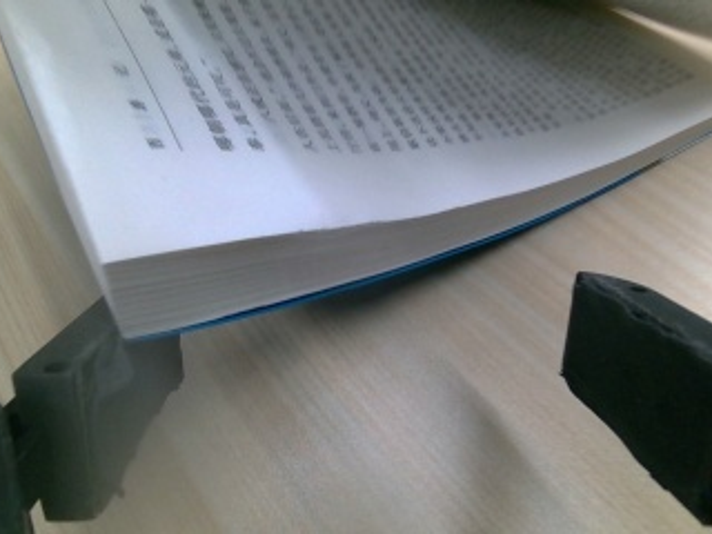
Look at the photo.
Estimate the distance between the camera and the point at 466,277. A rough figure will do. Reply in plain English. -> 15 cm, roughly.
Estimate the distance between the camera and the point at 143,506. A rough figure will do. Reply in plain English. -> 11 cm, roughly.
Estimate the distance between the camera and the point at 664,232. A rough figure will do. Reply in plain English. -> 17 cm, roughly.
Estimate the distance between the camera and the point at 595,132. A rough figure will do. Reply in plain English. -> 18 cm, roughly.
Estimate the distance between the camera and the point at 477,361. A rough figure will do. Reply in plain English. -> 14 cm, roughly.
